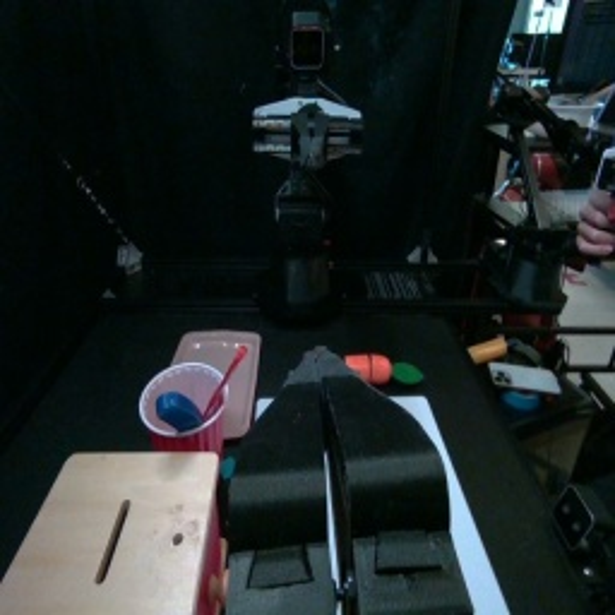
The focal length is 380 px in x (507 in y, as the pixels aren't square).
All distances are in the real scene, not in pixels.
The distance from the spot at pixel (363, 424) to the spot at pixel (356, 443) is 5 millimeters.
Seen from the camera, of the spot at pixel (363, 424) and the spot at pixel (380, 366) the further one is the spot at pixel (380, 366).
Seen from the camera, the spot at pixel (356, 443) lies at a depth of 86 millimeters.
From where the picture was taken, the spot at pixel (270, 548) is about 70 millimeters away.
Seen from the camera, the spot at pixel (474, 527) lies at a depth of 72 millimeters.
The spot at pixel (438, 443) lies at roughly 78 millimeters from the camera.
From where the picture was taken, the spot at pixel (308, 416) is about 94 millimeters away.
